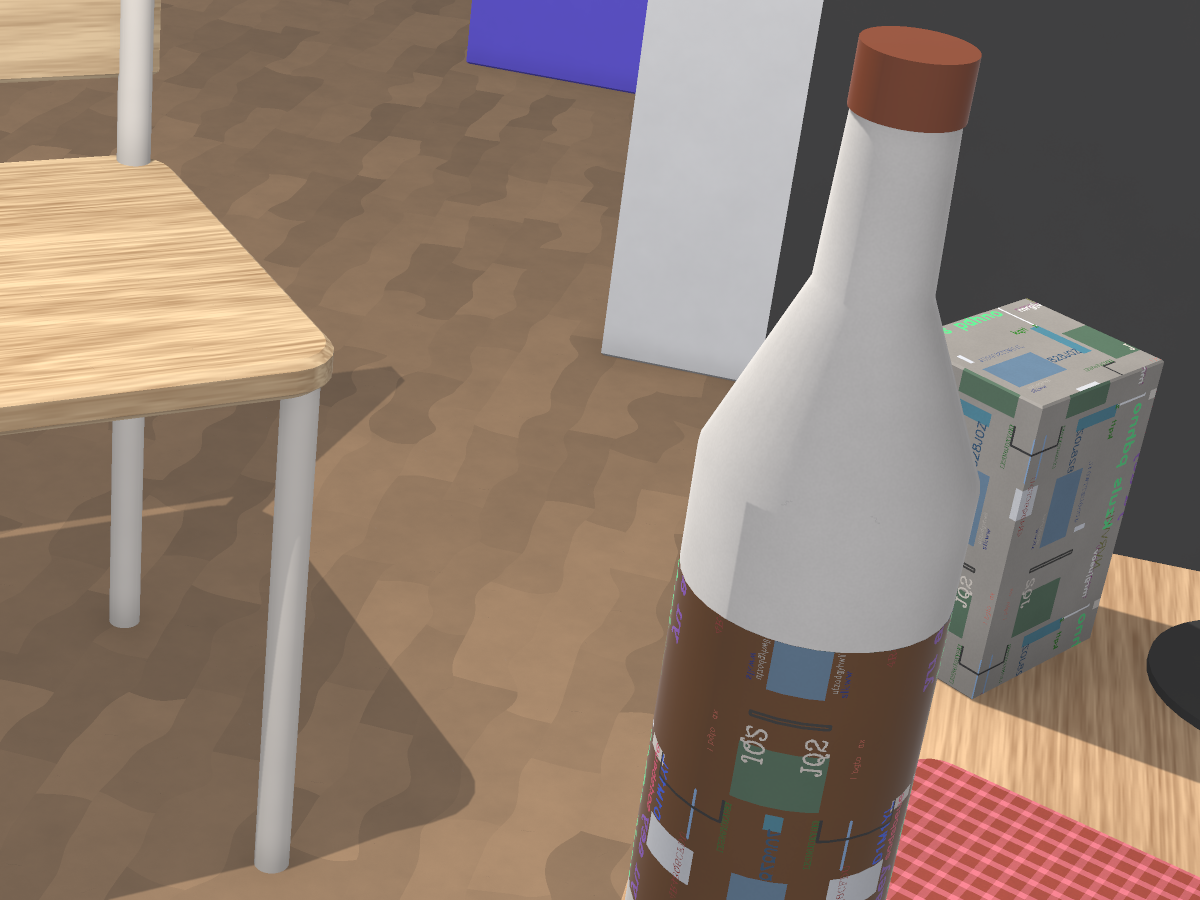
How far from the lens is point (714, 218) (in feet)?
8.346

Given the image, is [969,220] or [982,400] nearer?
[982,400]

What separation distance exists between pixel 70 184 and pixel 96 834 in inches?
20.81

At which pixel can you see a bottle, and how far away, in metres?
[824, 534], 0.535 metres

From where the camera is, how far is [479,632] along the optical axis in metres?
2.059

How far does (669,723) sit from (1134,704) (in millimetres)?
304

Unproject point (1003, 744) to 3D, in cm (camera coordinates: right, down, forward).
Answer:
(15.0, 11.0, 79.2)

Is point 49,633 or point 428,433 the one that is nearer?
point 49,633

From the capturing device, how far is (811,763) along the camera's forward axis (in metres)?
0.567

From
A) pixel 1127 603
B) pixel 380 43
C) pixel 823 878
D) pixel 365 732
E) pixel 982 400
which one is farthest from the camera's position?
pixel 380 43

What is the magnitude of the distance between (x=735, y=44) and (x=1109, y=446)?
1705 mm

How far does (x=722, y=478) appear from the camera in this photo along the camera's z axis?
1.802 ft

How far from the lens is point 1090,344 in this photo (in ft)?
2.667

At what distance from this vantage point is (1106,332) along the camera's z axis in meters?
0.947

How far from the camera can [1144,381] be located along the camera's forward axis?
80.4 centimetres

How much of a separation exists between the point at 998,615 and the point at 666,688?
248 millimetres

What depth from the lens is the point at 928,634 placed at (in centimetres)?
56.2

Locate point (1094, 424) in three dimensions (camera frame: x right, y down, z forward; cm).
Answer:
(18.4, -0.9, 79.0)
